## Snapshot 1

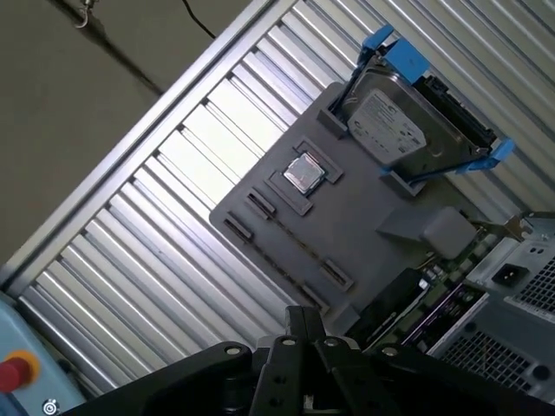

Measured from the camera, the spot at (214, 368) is 9.6 cm away.
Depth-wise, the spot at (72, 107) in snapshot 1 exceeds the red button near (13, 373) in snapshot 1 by 78.9 cm.
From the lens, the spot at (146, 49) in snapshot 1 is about 109.7 cm away.
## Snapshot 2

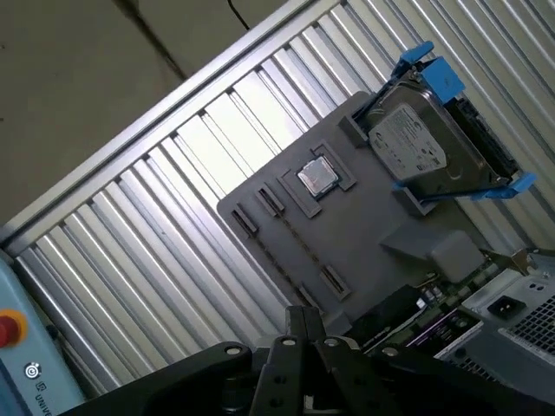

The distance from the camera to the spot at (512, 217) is 37.8 cm.
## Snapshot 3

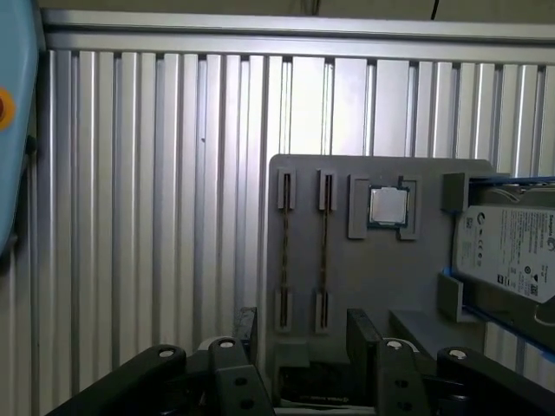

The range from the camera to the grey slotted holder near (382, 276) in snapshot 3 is 32.0 cm.
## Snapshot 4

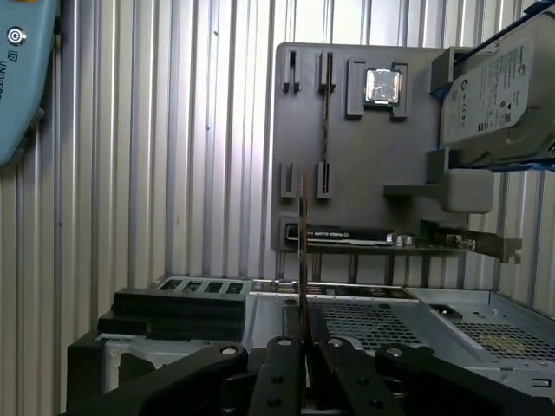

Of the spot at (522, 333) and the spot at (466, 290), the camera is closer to the spot at (522, 333).
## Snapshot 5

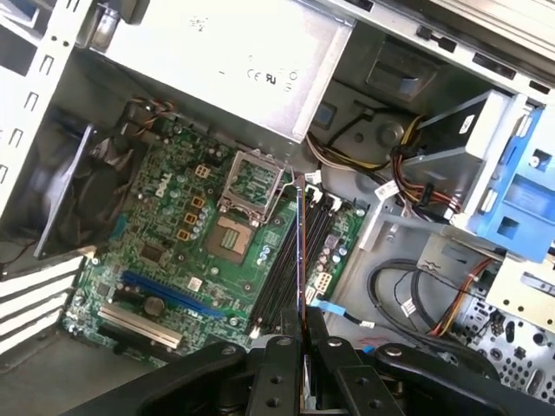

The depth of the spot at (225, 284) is 35.5 cm.
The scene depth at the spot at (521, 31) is 19.0 cm.
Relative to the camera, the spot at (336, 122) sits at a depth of 35.7 cm.
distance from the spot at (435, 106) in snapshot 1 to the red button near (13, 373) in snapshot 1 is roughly 42.9 cm
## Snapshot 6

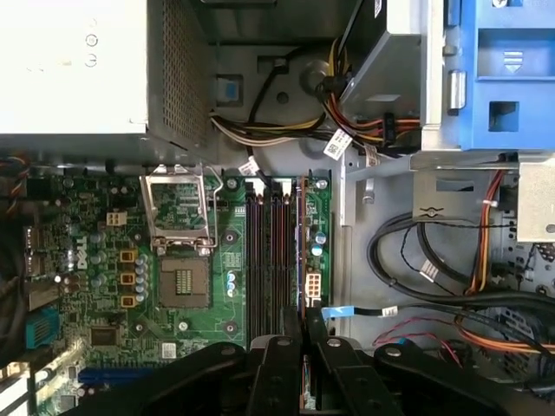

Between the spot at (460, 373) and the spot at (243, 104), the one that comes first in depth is the spot at (460, 373).
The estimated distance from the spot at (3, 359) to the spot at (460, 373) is 25.8 cm.
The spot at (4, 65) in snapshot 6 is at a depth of 13.0 cm.
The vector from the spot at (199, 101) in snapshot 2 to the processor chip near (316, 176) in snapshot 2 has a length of 15.3 cm.
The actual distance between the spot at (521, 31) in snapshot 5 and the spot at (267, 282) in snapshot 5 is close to 27.8 cm.
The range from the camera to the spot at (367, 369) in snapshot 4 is 9.5 cm.
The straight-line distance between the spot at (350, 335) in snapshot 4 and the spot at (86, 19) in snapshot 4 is 39.0 cm.
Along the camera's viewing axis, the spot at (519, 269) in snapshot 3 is 23.0 cm out.
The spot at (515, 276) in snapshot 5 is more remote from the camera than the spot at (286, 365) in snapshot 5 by 11.3 cm.
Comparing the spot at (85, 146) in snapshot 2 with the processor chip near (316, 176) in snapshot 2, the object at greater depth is the spot at (85, 146) in snapshot 2.
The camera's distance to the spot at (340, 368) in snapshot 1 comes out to 9.3 cm.
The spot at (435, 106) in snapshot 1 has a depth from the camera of 22.5 cm.
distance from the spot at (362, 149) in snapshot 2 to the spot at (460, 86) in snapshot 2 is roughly 15.3 cm
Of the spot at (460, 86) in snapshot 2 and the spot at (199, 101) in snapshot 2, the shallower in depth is the spot at (460, 86) in snapshot 2.
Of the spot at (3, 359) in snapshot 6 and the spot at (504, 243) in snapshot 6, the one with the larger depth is the spot at (504, 243) in snapshot 6.
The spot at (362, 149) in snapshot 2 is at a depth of 36.8 cm.
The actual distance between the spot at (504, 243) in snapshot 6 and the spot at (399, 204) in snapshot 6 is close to 9.5 cm.
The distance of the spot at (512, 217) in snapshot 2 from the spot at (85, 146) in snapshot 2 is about 118.5 cm.
